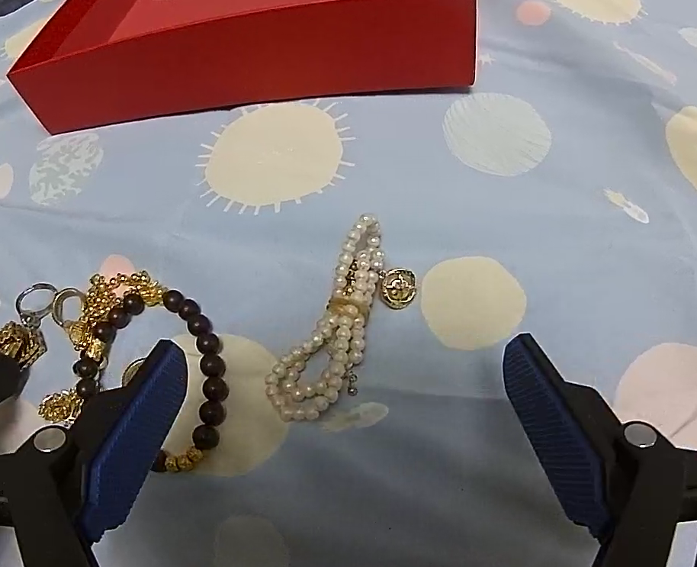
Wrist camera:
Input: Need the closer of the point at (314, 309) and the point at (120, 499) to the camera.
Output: That would be the point at (120, 499).
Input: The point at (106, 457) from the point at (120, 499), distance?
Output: Around 0.4 inches.
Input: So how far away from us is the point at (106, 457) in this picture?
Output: Around 2.9 inches.
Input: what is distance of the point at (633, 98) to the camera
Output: Maybe 6.8 inches.
